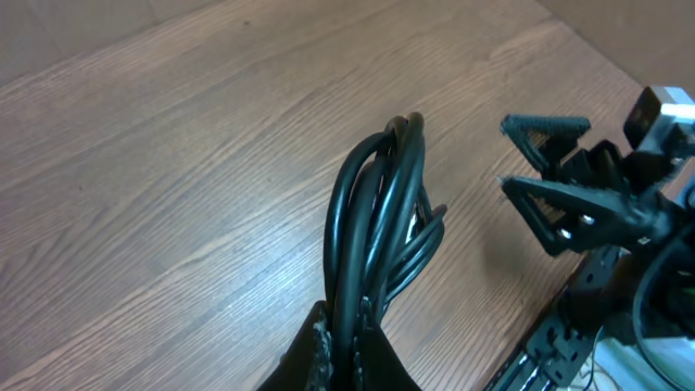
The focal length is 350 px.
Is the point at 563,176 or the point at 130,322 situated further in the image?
the point at 130,322

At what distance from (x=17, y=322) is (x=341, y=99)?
50.8 cm

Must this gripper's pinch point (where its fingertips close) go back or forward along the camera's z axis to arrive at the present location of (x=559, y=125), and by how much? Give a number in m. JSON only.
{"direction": "forward", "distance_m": 0.243}

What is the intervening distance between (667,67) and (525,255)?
0.529 m

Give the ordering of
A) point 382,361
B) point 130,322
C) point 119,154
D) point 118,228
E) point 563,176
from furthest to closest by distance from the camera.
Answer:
1. point 119,154
2. point 118,228
3. point 130,322
4. point 563,176
5. point 382,361

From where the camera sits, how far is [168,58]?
0.565 meters

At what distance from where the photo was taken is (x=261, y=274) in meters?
0.455

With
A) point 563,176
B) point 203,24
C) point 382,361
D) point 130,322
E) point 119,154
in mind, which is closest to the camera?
point 382,361

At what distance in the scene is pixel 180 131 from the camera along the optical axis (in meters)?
0.516

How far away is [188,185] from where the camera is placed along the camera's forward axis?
485 mm

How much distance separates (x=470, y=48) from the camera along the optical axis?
2.302 ft

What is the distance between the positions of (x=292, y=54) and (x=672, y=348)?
25.27 inches

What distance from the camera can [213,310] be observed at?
428 millimetres

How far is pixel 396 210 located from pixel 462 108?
598 mm

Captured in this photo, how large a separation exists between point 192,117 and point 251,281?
0.869ft

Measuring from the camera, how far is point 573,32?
0.785 meters

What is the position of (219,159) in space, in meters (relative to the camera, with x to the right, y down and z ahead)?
(-0.186, -0.053, 0.509)

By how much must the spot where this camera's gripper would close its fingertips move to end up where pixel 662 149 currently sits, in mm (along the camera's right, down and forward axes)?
(242, -70, 173)

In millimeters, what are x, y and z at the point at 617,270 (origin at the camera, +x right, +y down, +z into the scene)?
(298, 83, 388)

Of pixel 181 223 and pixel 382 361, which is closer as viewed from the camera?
pixel 382 361

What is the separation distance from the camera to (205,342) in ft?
1.352

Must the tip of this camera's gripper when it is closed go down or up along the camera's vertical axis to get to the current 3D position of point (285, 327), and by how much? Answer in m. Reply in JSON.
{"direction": "down", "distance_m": 0.128}

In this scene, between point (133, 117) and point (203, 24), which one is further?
point (203, 24)

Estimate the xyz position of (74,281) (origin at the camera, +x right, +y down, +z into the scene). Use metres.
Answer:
(-0.324, 0.101, 0.413)

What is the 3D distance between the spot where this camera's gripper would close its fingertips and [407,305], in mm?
402

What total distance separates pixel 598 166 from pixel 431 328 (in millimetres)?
277

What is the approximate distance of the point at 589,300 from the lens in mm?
427
